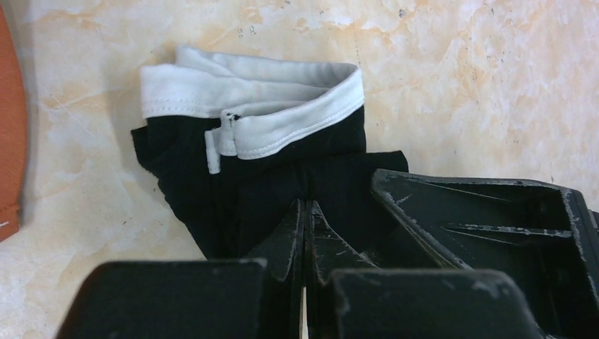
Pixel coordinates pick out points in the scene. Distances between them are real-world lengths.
[request] How far is the spot at <515, 191> to the spot at <537, 25>? Reply in plain English.
[reply] About 0.259 metres.
[request] For this photo, is the spot at <119, 39> or the spot at <391, 123> closer to the camera? Reply in plain English.
[reply] It looks like the spot at <119, 39> is nearer.
[request] Let me know the depth of the spot at <376, 138>. Reply in plain English.
[reply] Somewhere near 0.200 metres.
[request] Check whether the spot at <537, 25> lies at a greater depth than the spot at <515, 191>. Reply YES or NO.
[reply] YES
[request] From the spot at <101, 150>, how far is the spot at <39, 166>? Reply in plain English.
[reply] My estimate is 0.022 metres.
[request] Roughly how far is the spot at <376, 138> from the spot at <391, 123> in the actual scene? Reply in plain English.
[reply] Straight line: 0.018 metres.
[request] Looking at this photo, what's the depth of the spot at <101, 150>? Reply in plain English.
[reply] 0.129 metres, roughly.
